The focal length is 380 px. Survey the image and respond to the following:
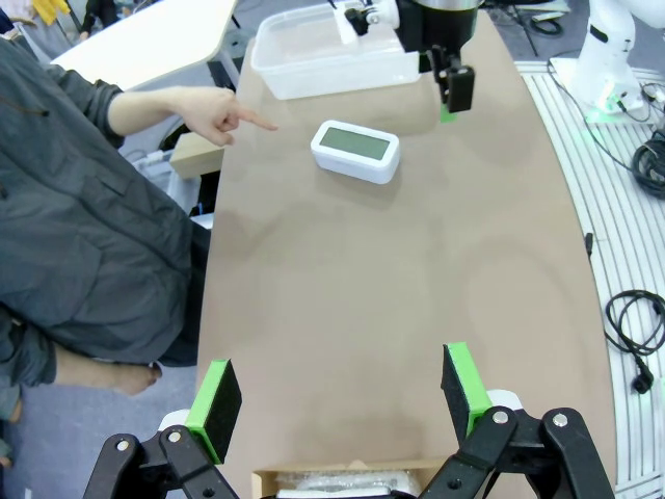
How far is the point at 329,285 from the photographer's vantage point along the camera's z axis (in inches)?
21.36

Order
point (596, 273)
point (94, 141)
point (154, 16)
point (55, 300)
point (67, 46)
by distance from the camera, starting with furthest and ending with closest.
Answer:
point (67, 46), point (154, 16), point (596, 273), point (94, 141), point (55, 300)

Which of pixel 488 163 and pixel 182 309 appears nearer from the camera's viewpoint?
pixel 488 163

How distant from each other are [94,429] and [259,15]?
2.91 meters

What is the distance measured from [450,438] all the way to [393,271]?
0.24 m

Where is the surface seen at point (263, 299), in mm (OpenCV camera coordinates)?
(-107, 66, 552)

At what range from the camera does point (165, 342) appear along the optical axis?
689 mm

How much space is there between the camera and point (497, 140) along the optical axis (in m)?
0.59

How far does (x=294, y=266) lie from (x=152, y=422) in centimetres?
136.4

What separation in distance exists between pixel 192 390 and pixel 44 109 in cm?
132.3

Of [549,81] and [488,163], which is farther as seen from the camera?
[549,81]

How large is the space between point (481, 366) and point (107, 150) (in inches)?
26.84

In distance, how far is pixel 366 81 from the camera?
0.66 meters

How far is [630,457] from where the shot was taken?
0.45 m

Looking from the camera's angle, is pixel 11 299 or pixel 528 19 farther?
pixel 528 19

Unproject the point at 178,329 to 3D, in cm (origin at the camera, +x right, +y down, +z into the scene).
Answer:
(-31.4, 14.7, 70.0)

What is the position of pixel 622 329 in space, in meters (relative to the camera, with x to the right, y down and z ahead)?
(0.525, 0.134, 0.539)

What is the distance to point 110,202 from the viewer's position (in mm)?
556

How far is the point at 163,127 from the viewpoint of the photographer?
217.6 cm

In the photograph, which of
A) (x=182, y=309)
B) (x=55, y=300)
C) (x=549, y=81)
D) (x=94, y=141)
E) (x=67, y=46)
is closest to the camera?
(x=55, y=300)

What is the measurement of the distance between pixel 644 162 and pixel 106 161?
1.12 meters

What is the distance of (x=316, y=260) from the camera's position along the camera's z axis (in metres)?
0.56

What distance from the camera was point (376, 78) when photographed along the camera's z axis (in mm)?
651
